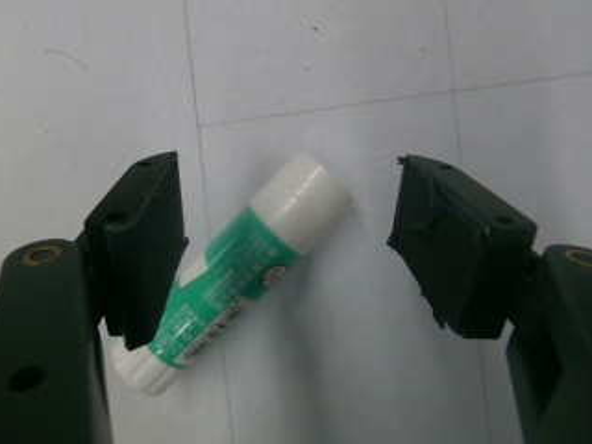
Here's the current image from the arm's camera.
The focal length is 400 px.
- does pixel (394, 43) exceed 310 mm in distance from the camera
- no
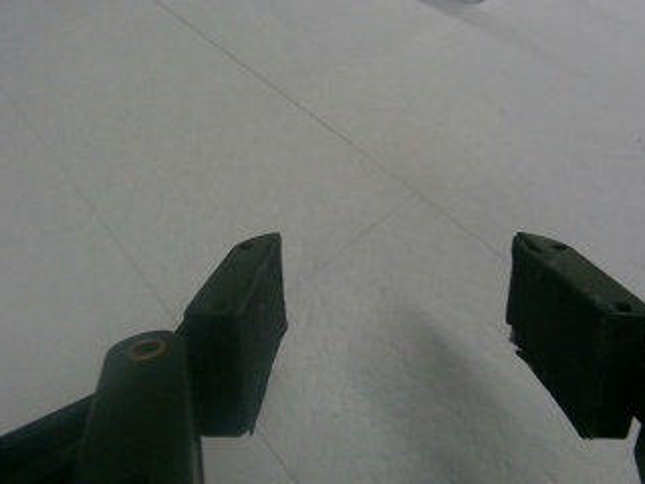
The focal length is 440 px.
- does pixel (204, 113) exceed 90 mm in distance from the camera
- yes
